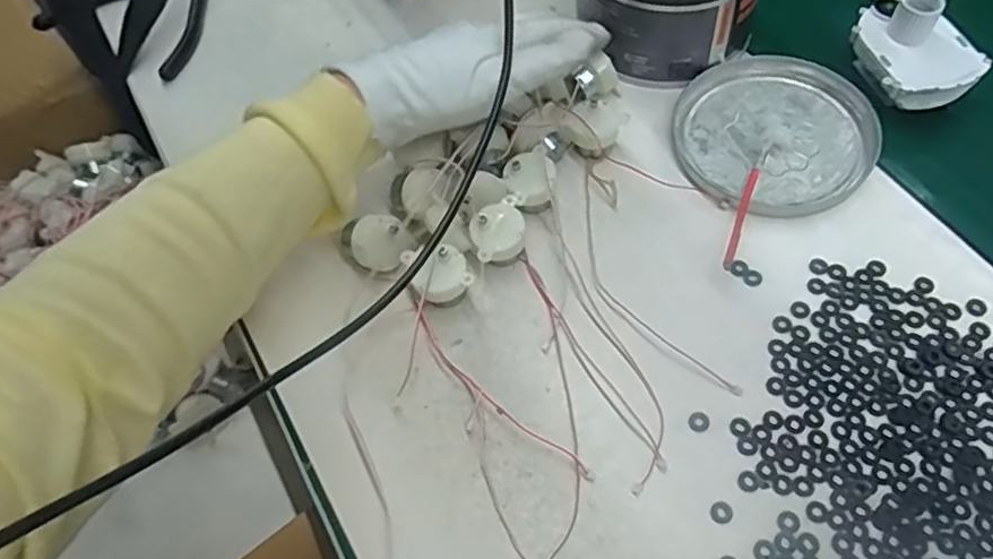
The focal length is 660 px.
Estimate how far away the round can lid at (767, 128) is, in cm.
44.1
